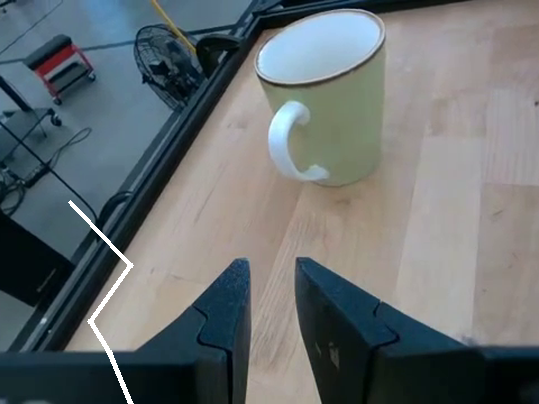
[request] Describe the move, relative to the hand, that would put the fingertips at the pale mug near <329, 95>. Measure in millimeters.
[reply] The displacement from the fingertips to the pale mug near <329, 95> in the end-effector frame is 53 mm right, 41 mm up and 159 mm forward.
